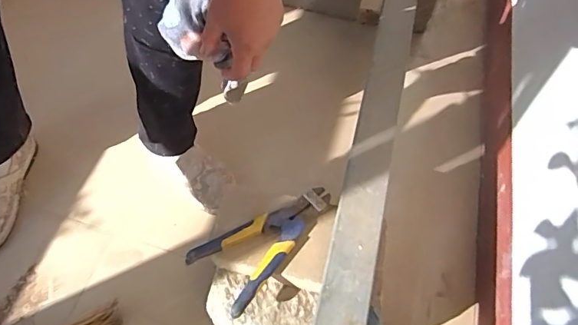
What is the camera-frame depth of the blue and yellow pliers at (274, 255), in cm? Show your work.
Edges: (323, 187), (231, 318)
Real size across the view ≈ 21.1 cm
Size in the image = √((323 − 231)² + (318 − 187)²) = 160 px
Focal length ≈ 460 px
Distance = focal length × real size / size in the image = 460 × 21.1 / 160 = 60.7 cm
